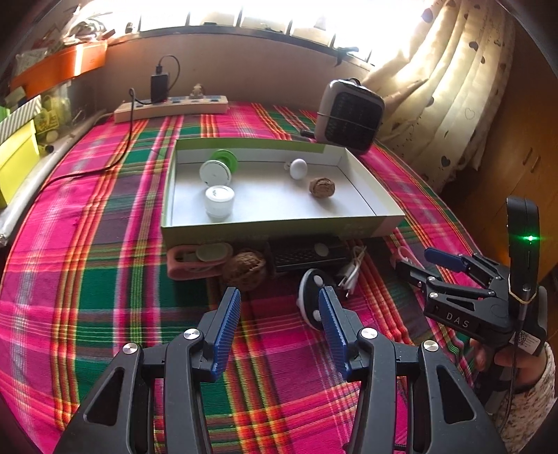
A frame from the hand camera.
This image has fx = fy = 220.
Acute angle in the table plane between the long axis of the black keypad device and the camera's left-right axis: 15°
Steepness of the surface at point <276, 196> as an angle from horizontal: 0°
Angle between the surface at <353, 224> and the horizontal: 89°
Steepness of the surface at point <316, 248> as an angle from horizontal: 3°
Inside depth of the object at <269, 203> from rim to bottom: 3 cm
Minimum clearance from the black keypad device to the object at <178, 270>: 3 cm
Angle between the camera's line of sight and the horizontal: 45°
